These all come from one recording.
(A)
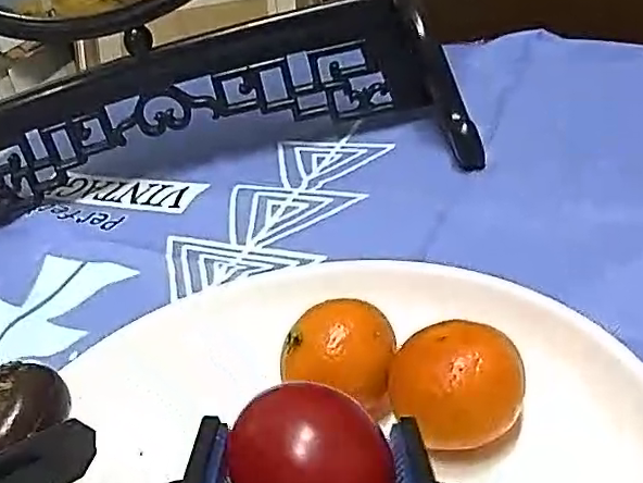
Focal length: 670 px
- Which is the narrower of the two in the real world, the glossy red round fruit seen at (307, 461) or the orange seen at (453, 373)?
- the glossy red round fruit
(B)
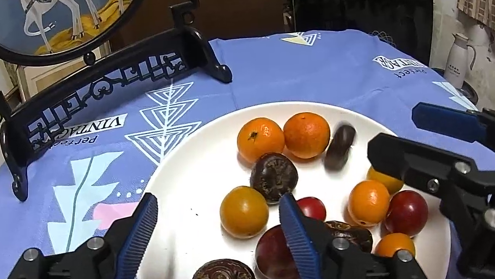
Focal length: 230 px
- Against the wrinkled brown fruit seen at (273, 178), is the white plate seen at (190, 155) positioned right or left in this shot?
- left
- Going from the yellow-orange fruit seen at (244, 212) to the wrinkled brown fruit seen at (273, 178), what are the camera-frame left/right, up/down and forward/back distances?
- right by 2.5 cm; up by 1.9 cm; forward by 2.3 cm
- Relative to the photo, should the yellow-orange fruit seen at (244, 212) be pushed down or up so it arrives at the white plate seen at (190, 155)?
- up
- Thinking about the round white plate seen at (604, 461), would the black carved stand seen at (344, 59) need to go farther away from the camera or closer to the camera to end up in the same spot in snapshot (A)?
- closer
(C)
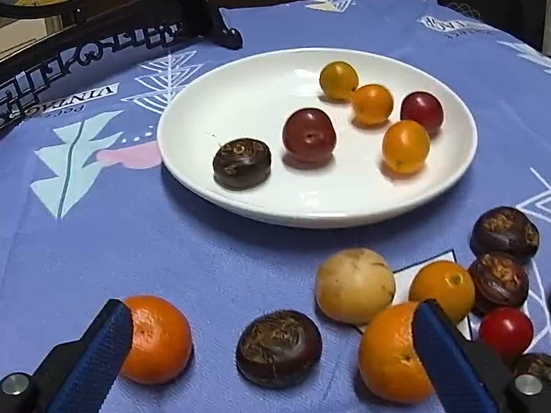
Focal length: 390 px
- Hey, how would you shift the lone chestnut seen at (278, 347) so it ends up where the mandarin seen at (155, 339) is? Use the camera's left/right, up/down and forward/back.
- left by 5.7 cm; up by 0.3 cm; back by 0.3 cm
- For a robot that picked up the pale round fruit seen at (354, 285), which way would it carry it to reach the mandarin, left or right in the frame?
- left
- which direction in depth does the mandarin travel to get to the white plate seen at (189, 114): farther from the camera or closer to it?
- farther
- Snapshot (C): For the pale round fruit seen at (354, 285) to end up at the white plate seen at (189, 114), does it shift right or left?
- left
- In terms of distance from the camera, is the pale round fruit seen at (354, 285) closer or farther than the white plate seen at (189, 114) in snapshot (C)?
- closer
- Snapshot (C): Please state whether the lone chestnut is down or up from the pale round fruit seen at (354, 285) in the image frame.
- down
